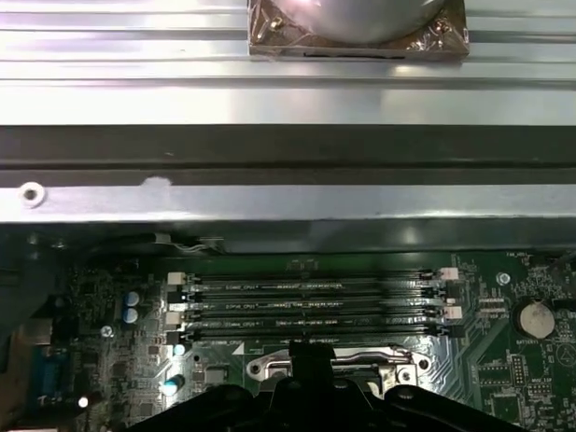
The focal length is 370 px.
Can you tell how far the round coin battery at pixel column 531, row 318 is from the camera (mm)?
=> It's about 210 mm away.
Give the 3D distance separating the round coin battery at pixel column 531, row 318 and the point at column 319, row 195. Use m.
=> Just about 0.20 m.
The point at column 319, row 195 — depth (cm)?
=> Roughly 7 cm.
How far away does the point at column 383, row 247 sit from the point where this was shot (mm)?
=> The depth is 214 mm.
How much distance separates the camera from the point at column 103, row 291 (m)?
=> Close to 0.21 m.
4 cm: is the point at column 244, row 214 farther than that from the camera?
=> Yes
